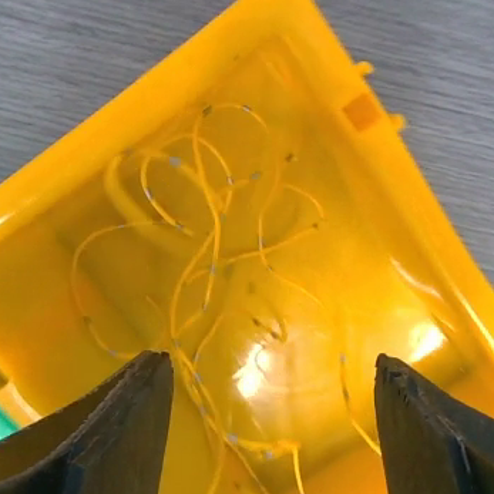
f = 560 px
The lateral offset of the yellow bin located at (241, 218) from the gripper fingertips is 1.2 cm to the left.
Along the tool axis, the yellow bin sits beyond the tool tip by 7.3 cm.
